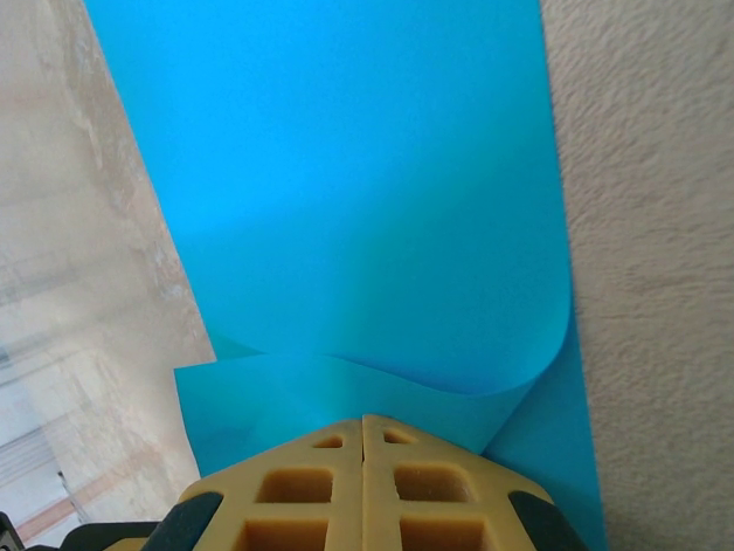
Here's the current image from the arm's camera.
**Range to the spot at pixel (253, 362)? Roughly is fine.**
~11 cm

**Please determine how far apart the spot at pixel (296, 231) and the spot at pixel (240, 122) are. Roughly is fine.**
~2 cm

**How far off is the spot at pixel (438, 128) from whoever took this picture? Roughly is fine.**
~6 cm

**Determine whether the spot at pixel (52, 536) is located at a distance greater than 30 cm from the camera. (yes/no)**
Yes

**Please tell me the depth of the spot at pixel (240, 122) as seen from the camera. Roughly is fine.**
~9 cm

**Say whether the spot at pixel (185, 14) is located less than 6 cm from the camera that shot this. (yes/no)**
No

